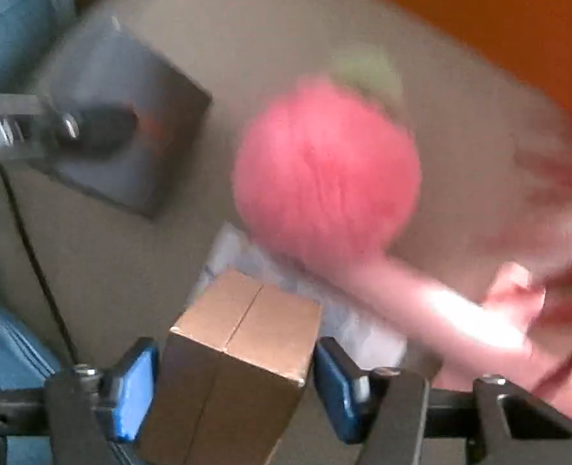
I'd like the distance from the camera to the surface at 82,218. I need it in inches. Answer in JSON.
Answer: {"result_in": 9.5}
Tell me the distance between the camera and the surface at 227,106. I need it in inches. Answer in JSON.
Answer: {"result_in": 9.2}
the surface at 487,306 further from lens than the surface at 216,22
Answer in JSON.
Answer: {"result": false}
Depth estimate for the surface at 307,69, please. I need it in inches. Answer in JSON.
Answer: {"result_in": 9.0}
